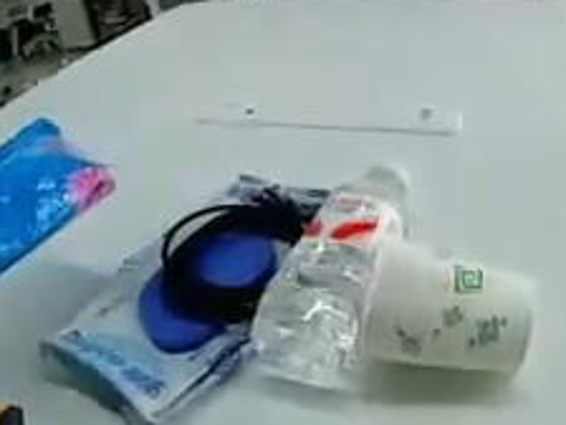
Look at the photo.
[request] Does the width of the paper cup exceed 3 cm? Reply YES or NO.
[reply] YES
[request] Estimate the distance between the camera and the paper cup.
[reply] 25.1 cm
